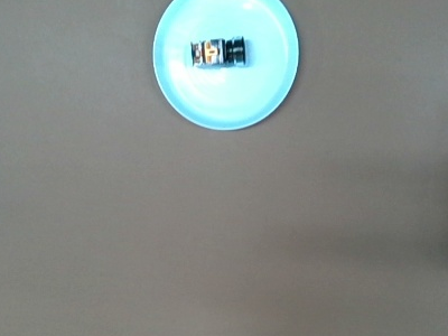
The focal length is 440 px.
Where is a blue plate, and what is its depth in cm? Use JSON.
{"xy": [221, 7], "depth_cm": 54.5}
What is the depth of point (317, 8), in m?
0.544
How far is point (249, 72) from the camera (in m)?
0.562
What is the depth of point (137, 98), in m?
0.590
